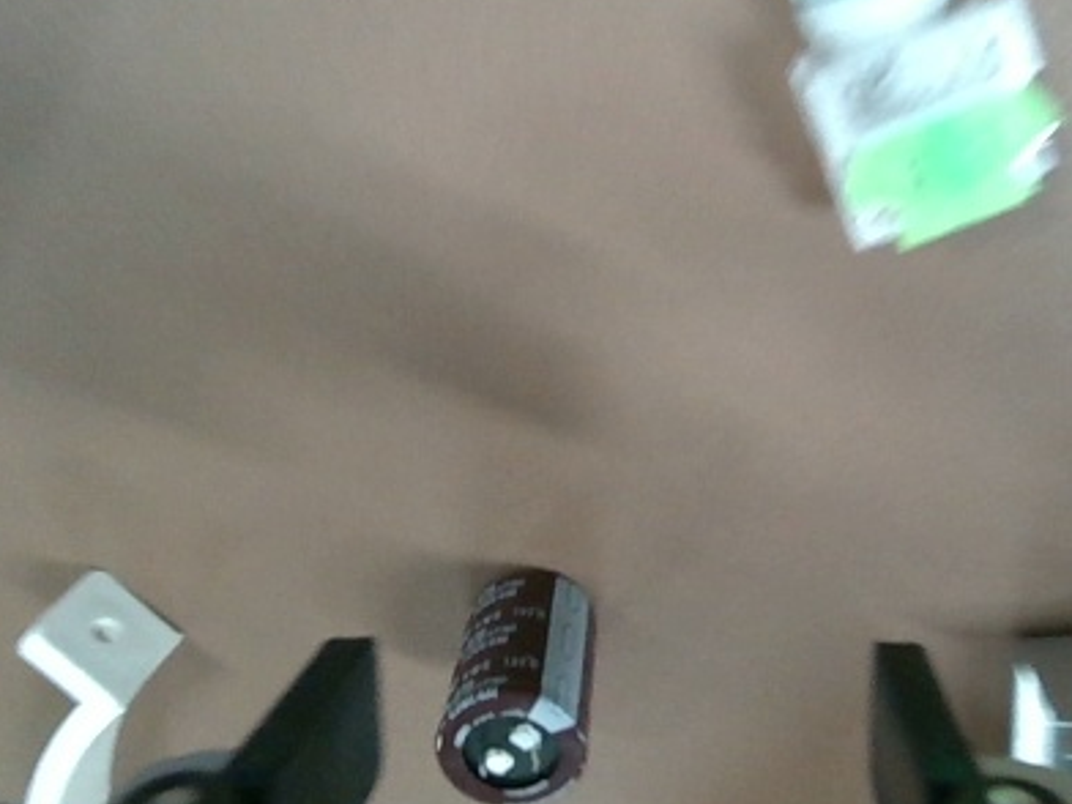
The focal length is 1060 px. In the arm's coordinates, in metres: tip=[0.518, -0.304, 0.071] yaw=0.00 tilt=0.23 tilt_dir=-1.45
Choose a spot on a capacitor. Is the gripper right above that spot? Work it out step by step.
Capacitor: pixel (518, 687)
Going straight down, the gripper lands at: (632, 497)
Error right in the picture ≈ -0.022 m
Error up in the picture ≈ -0.020 m
Picture right, in the arm's axes = (cos(yaw), sin(yaw)) = (cos(0.00), sin(0.00)) = (1.000, 0.000)
Picture up, in the arm's axes = (-sin(yaw), cos(yaw)) = (0.000, 1.000)
Move = error right · picture right + error up · picture up = -0.022 · (1.000, 0.000) + (-0.020) · (0.000, 1.000) = (-0.022, -0.020) m
Target = tip + move = (0.518, -0.304) + (-0.022, -0.020) = (0.496, -0.324) m
Length of the move = √((-0.022)² + (-0.020)²) = 0.030 m
Lined up (within 0.02 m)? 0.030 ≥ 0.02, so no
